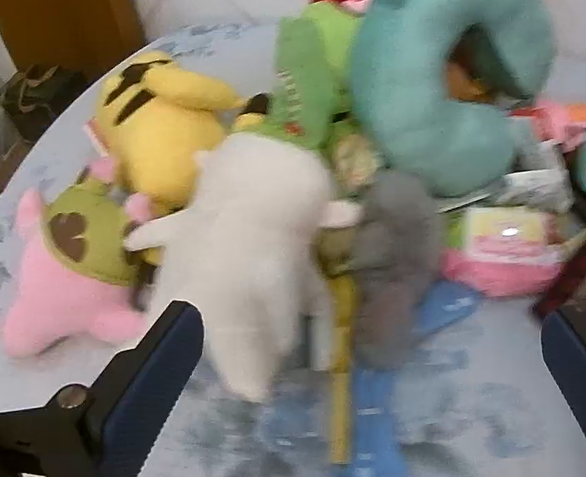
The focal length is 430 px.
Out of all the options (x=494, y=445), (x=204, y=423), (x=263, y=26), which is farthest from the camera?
(x=263, y=26)

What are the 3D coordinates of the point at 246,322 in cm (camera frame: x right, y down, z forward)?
(-4.0, 7.0, 35.2)

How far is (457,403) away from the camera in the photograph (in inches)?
14.47

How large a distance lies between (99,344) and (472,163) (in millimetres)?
461

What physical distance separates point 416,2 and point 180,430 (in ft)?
1.53

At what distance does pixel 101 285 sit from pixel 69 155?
0.35 metres

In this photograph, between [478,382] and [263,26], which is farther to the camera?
[263,26]

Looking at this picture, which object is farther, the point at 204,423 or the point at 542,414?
the point at 204,423

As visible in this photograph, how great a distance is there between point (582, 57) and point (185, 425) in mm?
879

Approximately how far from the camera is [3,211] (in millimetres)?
609

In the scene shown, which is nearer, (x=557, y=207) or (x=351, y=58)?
(x=351, y=58)

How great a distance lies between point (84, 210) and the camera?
41.5 centimetres

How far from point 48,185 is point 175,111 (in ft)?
1.03

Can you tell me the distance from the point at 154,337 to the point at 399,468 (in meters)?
0.34

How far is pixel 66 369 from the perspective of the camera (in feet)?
1.47

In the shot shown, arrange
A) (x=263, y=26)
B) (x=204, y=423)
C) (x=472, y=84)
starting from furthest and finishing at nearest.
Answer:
1. (x=263, y=26)
2. (x=472, y=84)
3. (x=204, y=423)

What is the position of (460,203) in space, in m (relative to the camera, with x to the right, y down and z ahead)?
(0.194, -0.038, 0.466)

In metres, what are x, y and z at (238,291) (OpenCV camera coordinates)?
(-0.046, 0.044, 0.349)

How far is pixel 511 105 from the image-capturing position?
432mm

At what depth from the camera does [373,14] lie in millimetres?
340

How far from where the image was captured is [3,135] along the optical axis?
1.25m

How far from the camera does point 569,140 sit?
0.42 m

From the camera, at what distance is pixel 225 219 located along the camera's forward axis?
36.0 cm
